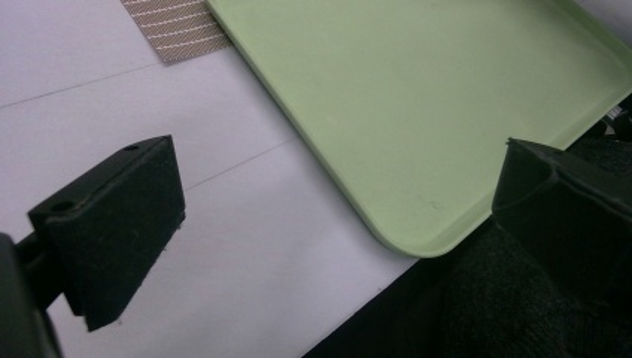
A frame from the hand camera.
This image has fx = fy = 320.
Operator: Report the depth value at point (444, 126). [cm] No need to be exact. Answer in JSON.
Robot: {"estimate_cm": 25}
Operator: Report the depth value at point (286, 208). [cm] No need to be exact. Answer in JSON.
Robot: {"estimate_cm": 19}
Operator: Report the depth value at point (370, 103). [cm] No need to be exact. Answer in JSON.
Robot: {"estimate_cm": 24}
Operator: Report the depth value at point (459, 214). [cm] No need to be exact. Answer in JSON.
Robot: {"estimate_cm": 21}
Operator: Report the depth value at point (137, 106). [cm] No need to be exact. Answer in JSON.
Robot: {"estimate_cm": 20}
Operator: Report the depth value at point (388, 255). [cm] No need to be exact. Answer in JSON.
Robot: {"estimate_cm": 19}
